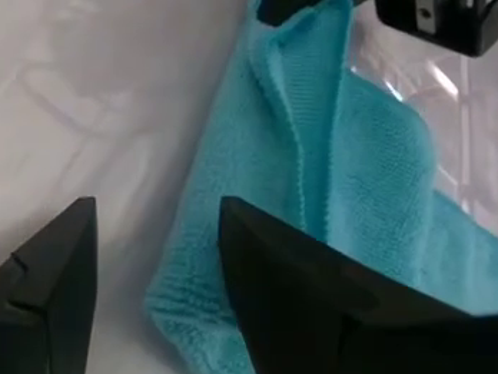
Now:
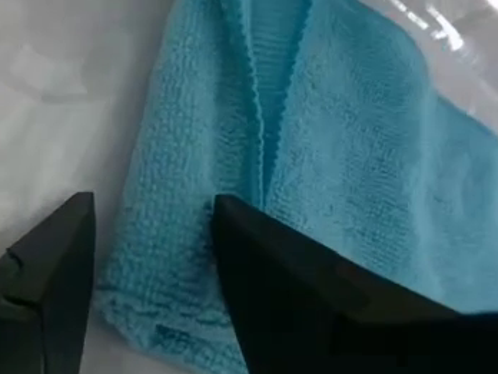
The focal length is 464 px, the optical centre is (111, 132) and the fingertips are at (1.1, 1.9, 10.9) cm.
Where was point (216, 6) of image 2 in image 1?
[257, 85]
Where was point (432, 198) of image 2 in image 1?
[421, 269]
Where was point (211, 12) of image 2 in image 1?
[253, 86]
